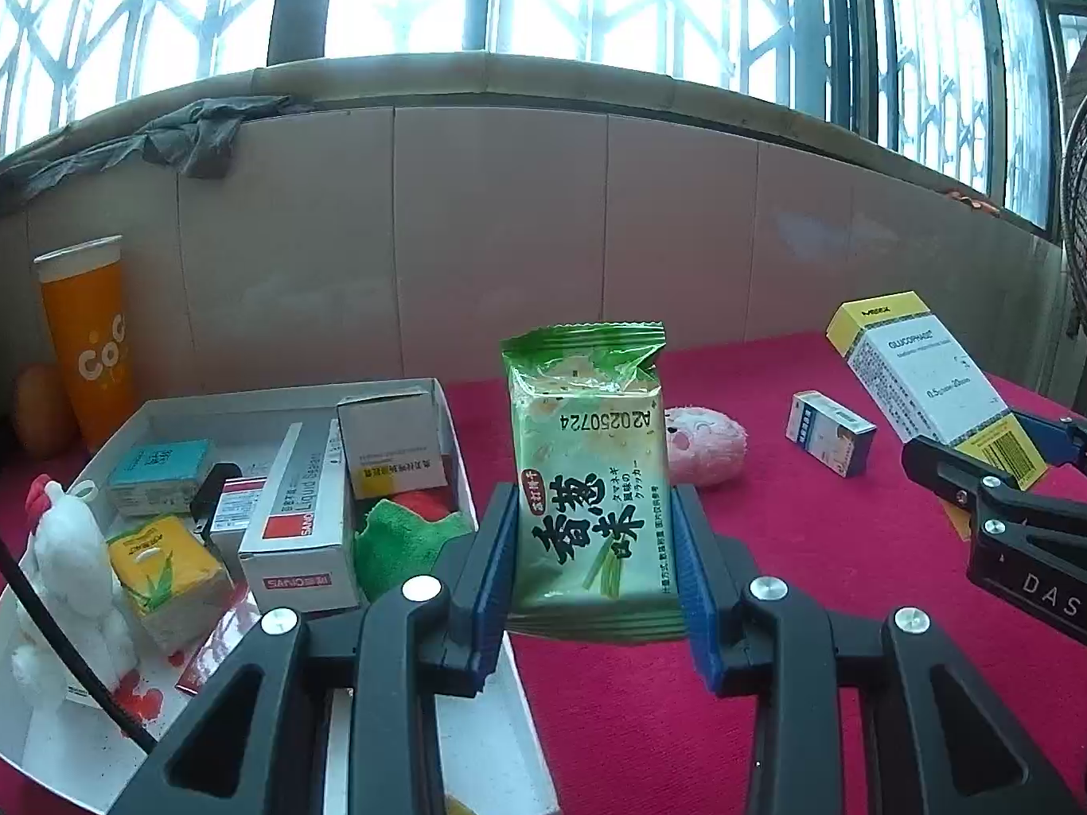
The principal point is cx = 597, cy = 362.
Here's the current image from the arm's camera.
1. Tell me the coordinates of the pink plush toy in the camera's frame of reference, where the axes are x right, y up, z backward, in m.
(0.065, -0.045, -0.279)
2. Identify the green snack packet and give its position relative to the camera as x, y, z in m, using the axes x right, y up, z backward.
(-0.002, -0.024, -0.120)
